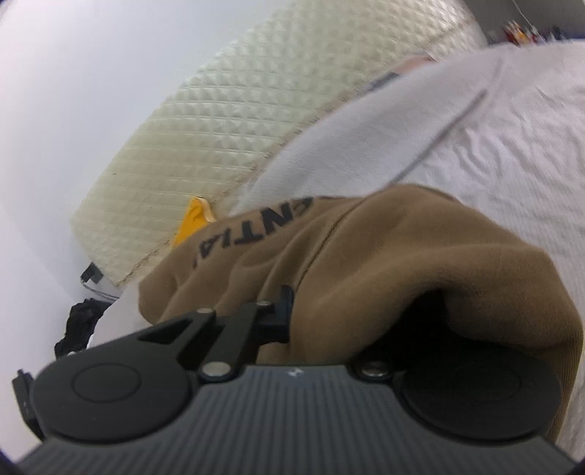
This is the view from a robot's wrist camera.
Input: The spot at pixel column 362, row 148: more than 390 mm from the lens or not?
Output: yes
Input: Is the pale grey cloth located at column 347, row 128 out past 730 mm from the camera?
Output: no
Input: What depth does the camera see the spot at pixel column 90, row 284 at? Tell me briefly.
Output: 1022 mm or so.
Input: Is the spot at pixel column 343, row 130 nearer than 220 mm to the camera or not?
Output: no
